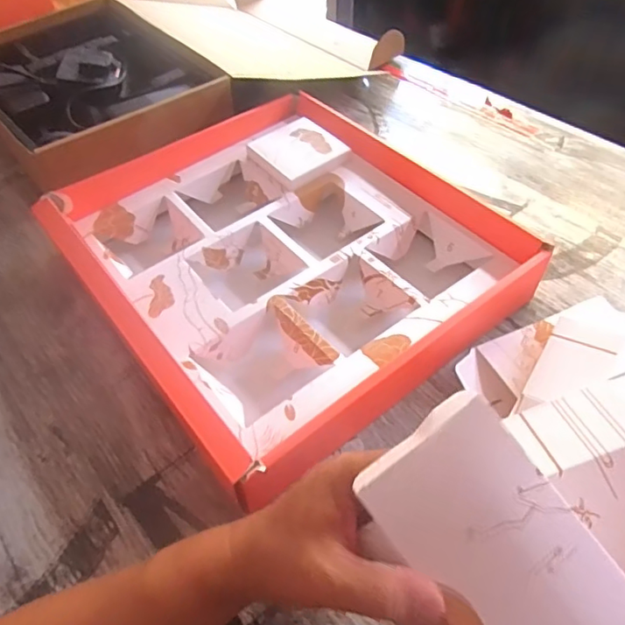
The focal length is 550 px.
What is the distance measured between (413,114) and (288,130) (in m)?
0.237

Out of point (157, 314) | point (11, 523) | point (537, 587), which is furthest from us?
point (157, 314)

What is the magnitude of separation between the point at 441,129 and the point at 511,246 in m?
0.300

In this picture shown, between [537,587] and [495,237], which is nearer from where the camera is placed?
[537,587]

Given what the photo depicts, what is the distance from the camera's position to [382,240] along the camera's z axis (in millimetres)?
543

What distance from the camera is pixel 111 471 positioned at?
1.432ft

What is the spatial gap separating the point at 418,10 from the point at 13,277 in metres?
2.153

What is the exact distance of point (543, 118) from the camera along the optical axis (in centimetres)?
74.6

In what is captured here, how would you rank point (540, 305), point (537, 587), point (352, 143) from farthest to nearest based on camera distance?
point (352, 143) > point (540, 305) > point (537, 587)

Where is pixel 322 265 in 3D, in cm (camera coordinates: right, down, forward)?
(0.9, -4.5, 51.8)

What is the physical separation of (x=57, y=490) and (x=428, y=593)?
29.6 centimetres

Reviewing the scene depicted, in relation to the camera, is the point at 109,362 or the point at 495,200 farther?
the point at 495,200

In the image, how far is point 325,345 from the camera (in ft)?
1.497

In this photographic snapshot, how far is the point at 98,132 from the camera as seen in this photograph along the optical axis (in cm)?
61.8

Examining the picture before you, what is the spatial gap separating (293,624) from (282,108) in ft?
1.789

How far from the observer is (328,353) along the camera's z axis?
17.75 inches

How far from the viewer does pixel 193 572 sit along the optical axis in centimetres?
31.2

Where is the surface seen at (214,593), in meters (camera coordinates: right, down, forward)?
(-0.054, 0.154, 0.309)

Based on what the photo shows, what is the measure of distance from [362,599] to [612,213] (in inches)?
20.57

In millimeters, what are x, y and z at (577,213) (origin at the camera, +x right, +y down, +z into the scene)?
(292, -111, 617)

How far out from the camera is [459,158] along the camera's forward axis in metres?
0.694

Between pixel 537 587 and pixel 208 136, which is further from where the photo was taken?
pixel 208 136

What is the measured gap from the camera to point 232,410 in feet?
1.407
